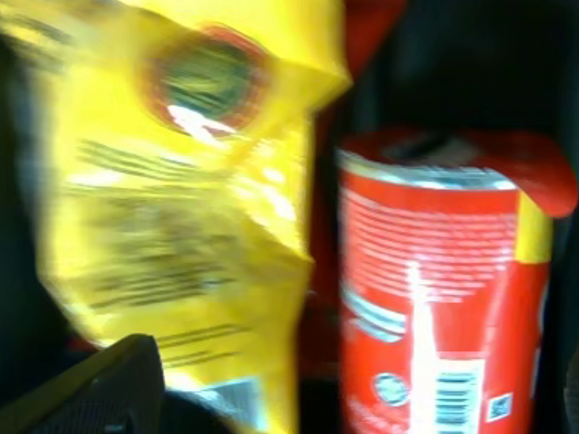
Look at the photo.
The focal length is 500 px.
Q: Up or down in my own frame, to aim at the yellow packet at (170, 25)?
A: up
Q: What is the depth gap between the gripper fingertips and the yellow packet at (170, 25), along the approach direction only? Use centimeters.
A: roughly 4.0 cm
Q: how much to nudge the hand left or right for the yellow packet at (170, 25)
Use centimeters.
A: 4.0 cm left
